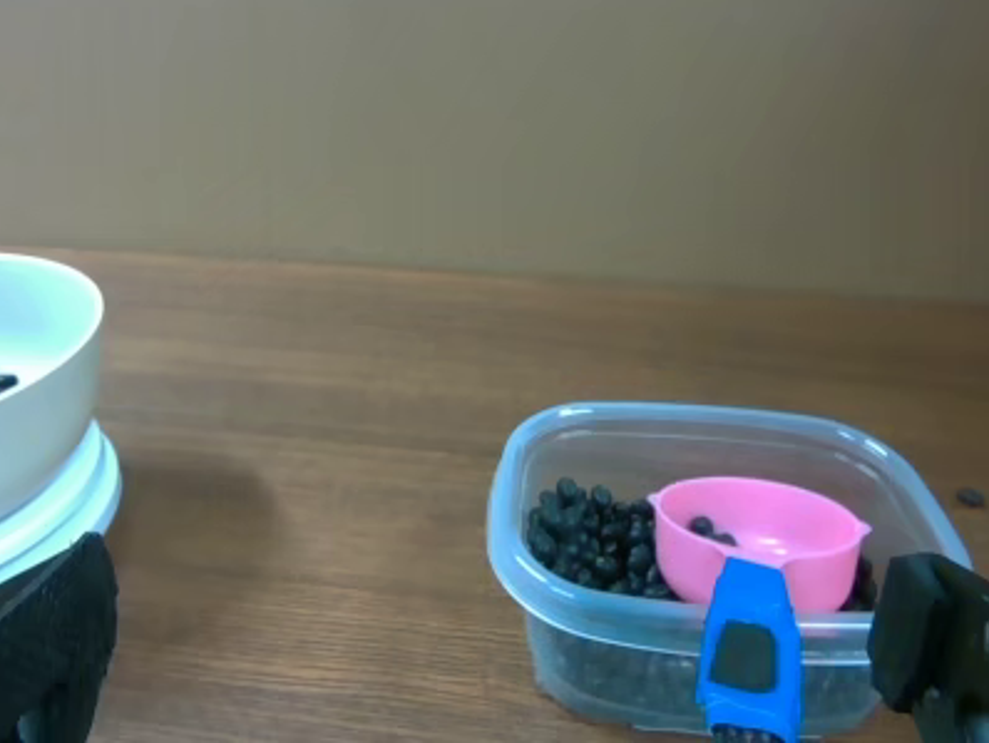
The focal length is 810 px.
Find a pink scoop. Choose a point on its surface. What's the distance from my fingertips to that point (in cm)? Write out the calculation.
Where the fingertips would meet: at (506, 590), depth ≈ 9.5 cm
Pink scoop: at (796, 530), depth ≈ 31.9 cm
Forward = object depth - fingertip depth = 31.9 - 9.5 = 22.4 cm
Right of the fingertips ≈ 11.5 cm
Down from the fingertips ≈ 5.9 cm
Total distance = √(forward² + right² + down²) = √(22.4² + 11.5² + 5.9²) = 25.9 cm
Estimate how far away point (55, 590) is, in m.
0.083
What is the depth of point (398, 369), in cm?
50.5
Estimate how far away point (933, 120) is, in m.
0.576
